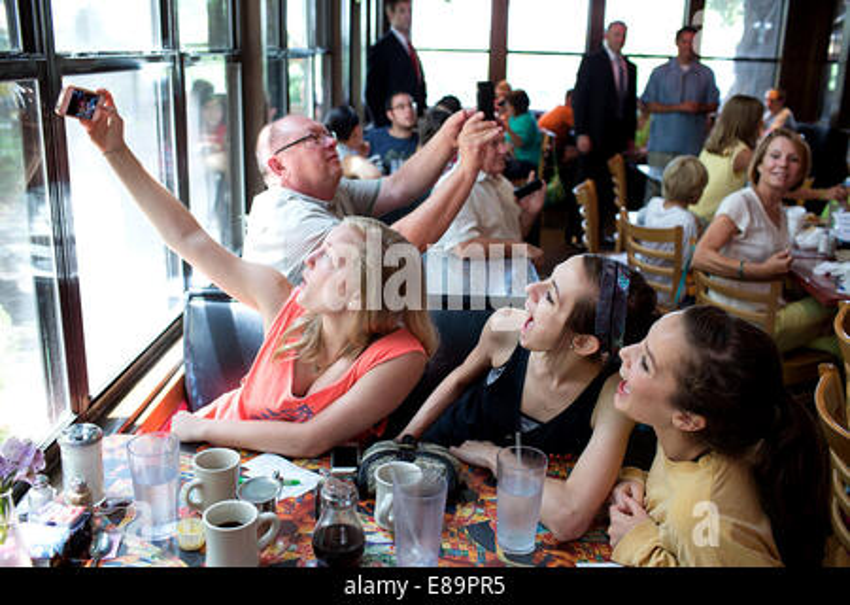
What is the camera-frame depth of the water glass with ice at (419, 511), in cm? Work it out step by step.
Edges: (421, 467), (415, 566)
Real span across the line of sight ≈ 15.0 cm
Span in the image = sqrt((421 - 415)^2 + (566 - 467)^2) = 99 px
Focal length ≈ 780 px
Distance from the camera = focal length * real span / span in the image = 780 * 15.0 / 99 = 118.2 cm
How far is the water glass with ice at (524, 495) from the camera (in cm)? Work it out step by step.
Edges: (521, 445), (520, 557)
Real span across the line of sight ≈ 17.8 cm
Span in the image = sqrt((521 - 520)^2 + (557 - 445)^2) = 112 px
Distance from the camera = focal length * real span / span in the image = 780 * 17.8 / 112 = 124.0 cm
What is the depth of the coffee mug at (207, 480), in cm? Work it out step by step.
Edges: (201, 451), (201, 513)
Real span across the line of sight ≈ 10.3 cm
Span in the image = 513 - 451 = 62 px
Distance from the camera = focal length * real span / span in the image = 780 * 10.3 / 62 = 129.6 cm
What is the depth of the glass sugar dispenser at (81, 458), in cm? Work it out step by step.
Edges: (92, 423), (94, 504)
Real span across the line of sight ≈ 13.9 cm
Span in the image = sqrt((94 - 92)^2 + (504 - 423)^2) = 81 px
Distance from the camera = focal length * real span / span in the image = 780 * 13.9 / 81 = 133.9 cm
